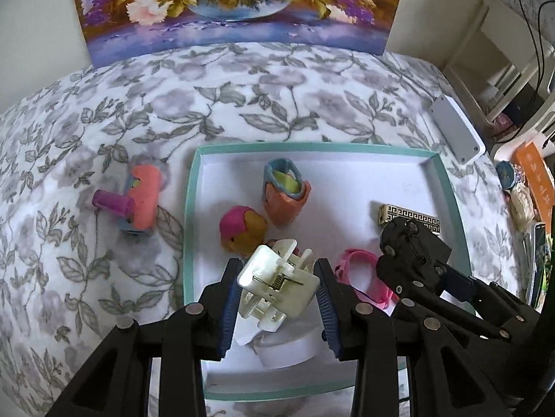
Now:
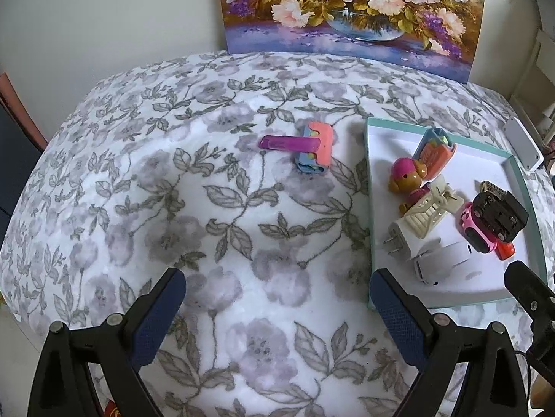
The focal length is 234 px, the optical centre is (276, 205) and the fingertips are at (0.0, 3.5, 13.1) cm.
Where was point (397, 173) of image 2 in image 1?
[224, 234]
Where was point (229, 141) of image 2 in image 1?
[72, 199]
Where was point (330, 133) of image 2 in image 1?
[156, 177]
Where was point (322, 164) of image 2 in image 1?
[140, 227]
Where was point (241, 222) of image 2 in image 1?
[86, 298]
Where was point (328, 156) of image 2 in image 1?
[151, 212]
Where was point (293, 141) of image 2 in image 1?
[111, 198]
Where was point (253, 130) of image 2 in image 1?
[90, 181]
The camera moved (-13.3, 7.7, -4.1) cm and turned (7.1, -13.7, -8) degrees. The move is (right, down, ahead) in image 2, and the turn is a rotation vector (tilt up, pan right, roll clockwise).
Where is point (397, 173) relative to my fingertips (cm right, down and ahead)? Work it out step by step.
Same point in image 1: (224, 234)
Lens distortion: too large to triangulate
Depth by eye ≈ 22.4 cm
Right of the camera ≈ 13.0 cm
Down from the camera ≈ -3.4 cm
From the fingertips = (right, down, depth) - fingertips = (13.0, -3.4, 22.4) - (0.0, 3.5, 13.1) = (13.0, -6.9, 9.3) cm
Between the fingers? no
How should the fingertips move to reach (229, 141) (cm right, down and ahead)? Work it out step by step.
Same point in image 1: (72, 199)
Lens distortion: too large to triangulate
Depth by eye ≈ 30.6 cm
Right of the camera ≈ -6.3 cm
Down from the camera ≈ -8.7 cm
From the fingertips = (right, down, depth) - fingertips = (-6.3, -8.7, 30.6) - (0.0, 3.5, 13.1) = (-6.3, -12.2, 17.5) cm
Between the fingers? no
